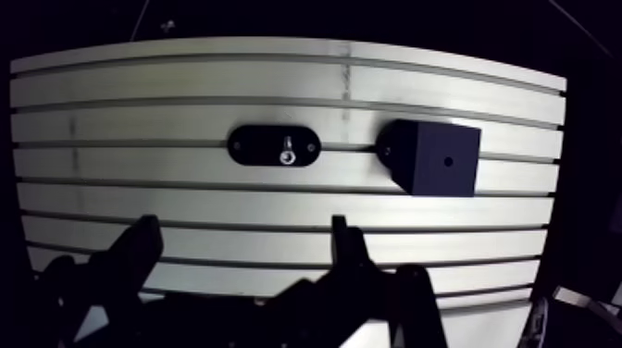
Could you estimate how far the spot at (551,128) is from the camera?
Along the camera's viewing axis, the spot at (551,128) is 42 centimetres out.
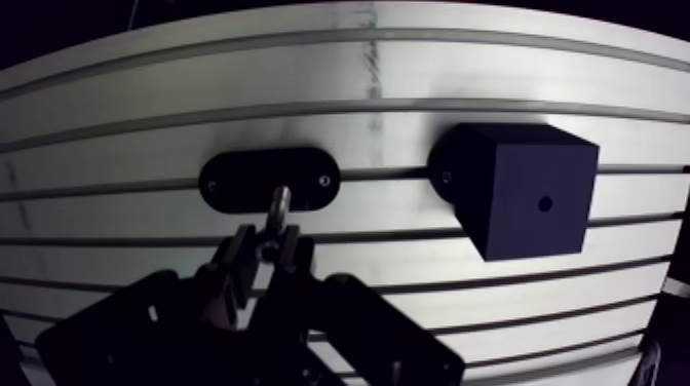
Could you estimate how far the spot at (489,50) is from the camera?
Along the camera's viewing axis, the spot at (489,50) is 25 centimetres out.
